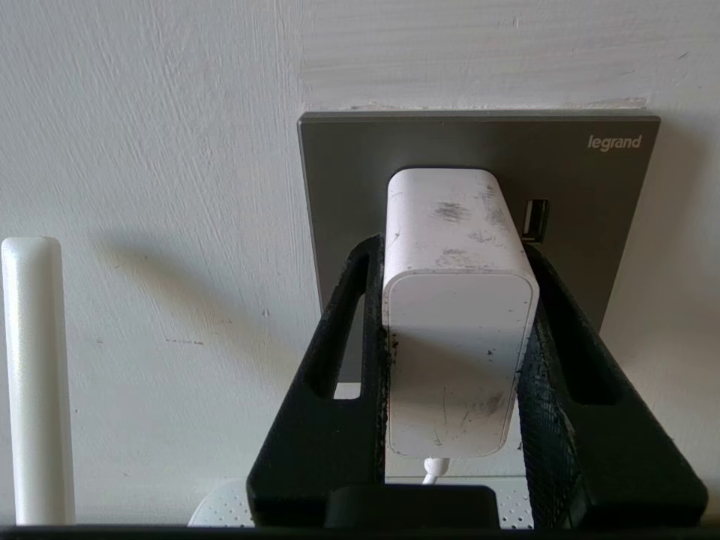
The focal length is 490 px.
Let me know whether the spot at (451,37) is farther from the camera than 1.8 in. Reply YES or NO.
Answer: YES
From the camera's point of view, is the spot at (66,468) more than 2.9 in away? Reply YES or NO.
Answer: YES
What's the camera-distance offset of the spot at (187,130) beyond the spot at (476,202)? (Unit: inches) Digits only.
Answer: 0.8
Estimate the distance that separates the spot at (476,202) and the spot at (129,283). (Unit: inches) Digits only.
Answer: 4.3
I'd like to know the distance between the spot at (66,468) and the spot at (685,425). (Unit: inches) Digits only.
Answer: 8.2
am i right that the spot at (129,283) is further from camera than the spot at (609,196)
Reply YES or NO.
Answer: YES
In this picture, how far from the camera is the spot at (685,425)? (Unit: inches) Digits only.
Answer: 6.8
